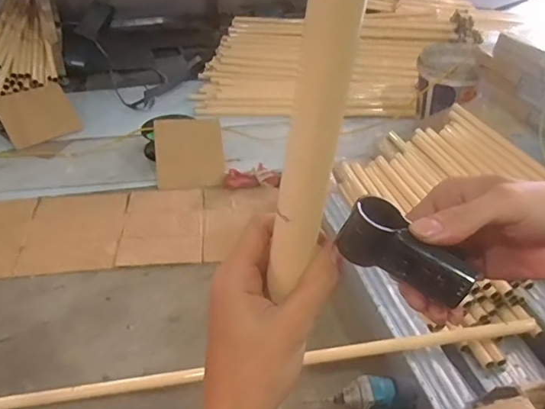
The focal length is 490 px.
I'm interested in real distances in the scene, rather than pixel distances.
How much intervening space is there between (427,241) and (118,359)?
3.534 feet

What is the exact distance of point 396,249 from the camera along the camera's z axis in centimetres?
29.4

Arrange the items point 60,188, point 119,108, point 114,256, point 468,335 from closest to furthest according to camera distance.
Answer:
point 468,335
point 114,256
point 60,188
point 119,108

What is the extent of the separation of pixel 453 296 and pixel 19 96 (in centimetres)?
220.1

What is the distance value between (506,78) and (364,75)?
41.84 inches

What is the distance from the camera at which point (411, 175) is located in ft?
4.891

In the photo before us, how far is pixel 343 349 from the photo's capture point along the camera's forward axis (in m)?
1.091

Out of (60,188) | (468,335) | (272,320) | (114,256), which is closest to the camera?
(272,320)

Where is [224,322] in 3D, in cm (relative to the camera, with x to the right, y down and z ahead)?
(-2.8, 7.0, 29.1)

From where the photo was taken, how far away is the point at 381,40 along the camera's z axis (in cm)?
266.5

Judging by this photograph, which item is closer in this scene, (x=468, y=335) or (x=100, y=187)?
(x=468, y=335)

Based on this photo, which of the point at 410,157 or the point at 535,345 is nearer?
the point at 535,345

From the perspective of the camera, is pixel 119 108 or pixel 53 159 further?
pixel 119 108

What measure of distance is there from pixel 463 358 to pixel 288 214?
97.6 cm

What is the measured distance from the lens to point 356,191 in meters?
1.474

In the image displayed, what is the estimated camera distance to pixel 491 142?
1568 mm

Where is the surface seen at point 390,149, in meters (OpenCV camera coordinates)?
(0.418, -0.196, 1.760)

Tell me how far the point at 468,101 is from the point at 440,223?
1814 millimetres

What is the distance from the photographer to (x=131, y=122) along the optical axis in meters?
2.296

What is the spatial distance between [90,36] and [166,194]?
4.354 feet

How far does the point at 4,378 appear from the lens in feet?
3.794

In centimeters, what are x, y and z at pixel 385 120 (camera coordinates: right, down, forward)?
(49.7, -37.2, 219.1)

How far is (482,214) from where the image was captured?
0.293 m
